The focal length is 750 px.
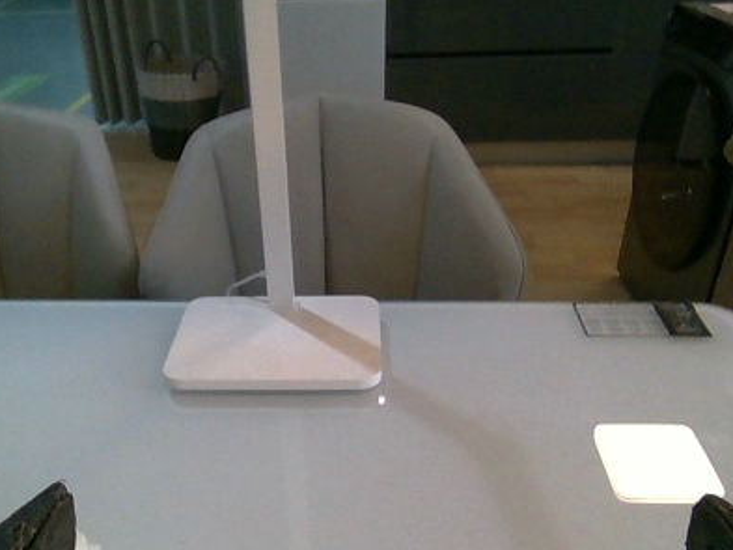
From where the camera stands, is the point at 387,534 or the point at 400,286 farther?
the point at 400,286

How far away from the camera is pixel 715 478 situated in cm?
63.4

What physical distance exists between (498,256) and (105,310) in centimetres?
49.9

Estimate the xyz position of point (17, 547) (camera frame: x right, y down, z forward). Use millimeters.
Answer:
(-39, 31, 79)

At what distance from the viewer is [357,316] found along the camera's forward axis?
82.4 centimetres

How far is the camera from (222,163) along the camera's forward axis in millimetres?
1025

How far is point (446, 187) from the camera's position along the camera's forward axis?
1.013 metres

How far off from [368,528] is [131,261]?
593 mm

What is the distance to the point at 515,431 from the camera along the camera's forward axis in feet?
2.255

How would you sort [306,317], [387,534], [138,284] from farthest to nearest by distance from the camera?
[138,284] → [306,317] → [387,534]

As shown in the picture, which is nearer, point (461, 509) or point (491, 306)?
point (461, 509)

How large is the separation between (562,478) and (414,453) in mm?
127

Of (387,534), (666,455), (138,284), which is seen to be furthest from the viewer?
(138,284)

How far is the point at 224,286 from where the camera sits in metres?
1.019

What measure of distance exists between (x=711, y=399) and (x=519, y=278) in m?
0.308

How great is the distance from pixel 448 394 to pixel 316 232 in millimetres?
412

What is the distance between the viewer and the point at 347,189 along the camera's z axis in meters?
1.045

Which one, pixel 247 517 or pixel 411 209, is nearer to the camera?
pixel 247 517

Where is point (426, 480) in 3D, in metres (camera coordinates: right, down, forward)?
(0.051, 0.175, 0.624)

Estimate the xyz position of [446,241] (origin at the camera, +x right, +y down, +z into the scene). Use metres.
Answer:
(0.106, -0.043, 1.017)

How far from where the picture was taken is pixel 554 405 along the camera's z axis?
28.51 inches

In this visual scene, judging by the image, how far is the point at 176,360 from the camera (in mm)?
745

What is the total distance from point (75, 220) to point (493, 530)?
28.98 inches
